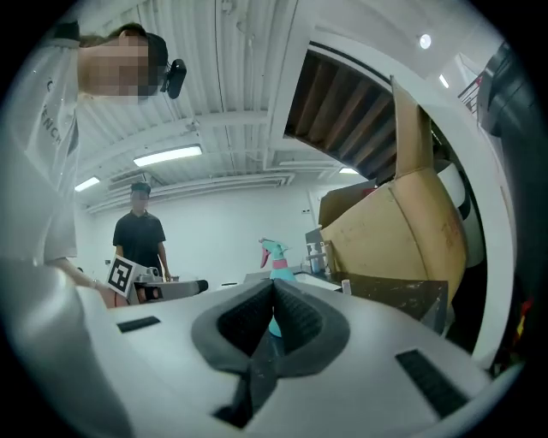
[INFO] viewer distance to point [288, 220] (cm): 273.5
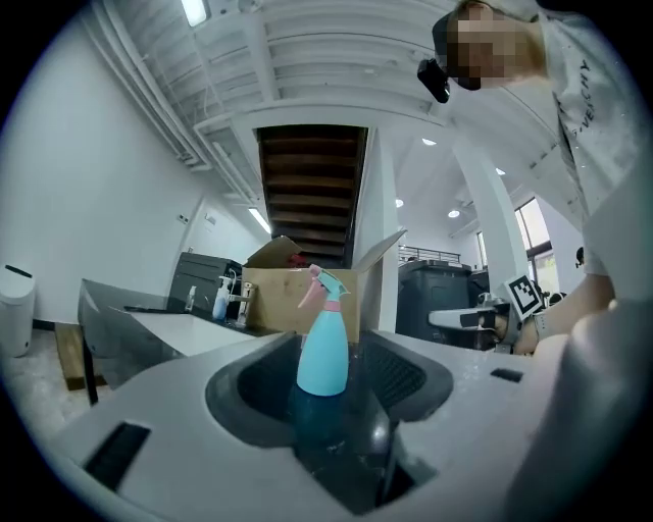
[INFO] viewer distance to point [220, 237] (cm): 259.3
